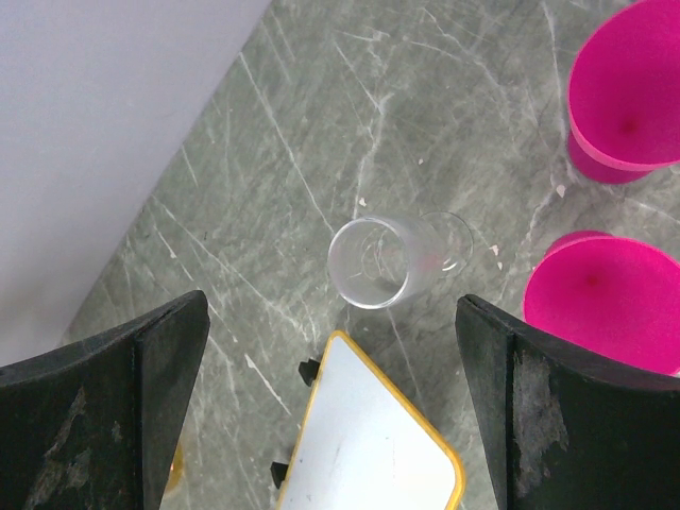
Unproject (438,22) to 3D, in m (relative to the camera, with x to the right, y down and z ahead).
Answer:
(0.088, -0.224, 0.405)

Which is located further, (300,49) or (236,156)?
(236,156)

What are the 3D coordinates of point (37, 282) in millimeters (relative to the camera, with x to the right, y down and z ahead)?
(-447, 43, 595)

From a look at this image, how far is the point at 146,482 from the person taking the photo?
0.333 feet

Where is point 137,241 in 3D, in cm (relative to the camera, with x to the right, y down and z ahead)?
(-31.7, -1.6, 62.6)

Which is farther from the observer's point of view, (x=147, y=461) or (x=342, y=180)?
(x=342, y=180)

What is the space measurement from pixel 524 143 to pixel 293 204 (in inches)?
10.13

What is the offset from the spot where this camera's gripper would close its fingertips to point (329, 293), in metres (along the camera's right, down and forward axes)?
(-0.018, 0.031, 0.334)

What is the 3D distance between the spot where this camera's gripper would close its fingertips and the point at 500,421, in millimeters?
65

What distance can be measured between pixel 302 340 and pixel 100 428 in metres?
0.430

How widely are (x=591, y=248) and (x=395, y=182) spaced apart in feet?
0.767

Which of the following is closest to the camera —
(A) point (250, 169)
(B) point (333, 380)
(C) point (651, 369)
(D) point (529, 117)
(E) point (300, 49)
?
(C) point (651, 369)

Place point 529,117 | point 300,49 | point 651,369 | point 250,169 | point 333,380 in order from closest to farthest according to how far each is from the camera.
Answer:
point 651,369 < point 529,117 < point 333,380 < point 300,49 < point 250,169

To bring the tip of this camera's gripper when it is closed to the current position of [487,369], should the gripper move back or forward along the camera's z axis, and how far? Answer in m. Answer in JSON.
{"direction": "back", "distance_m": 0.029}

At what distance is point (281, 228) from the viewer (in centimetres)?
50.7

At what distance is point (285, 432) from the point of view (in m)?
0.529

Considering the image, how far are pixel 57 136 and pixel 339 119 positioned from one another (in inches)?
11.89

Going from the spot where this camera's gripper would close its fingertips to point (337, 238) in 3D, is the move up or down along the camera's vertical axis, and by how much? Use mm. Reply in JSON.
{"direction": "up", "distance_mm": 26}

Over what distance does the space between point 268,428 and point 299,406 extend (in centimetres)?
6.3

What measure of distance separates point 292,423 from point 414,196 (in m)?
0.320

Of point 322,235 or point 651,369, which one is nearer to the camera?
point 651,369

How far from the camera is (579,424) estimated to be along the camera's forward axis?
0.075 m

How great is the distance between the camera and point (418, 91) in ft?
1.374

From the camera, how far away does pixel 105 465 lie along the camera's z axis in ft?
0.275

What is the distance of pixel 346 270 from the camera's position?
0.282 metres

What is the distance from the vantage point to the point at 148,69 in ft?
1.481

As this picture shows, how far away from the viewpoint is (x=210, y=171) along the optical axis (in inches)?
21.66
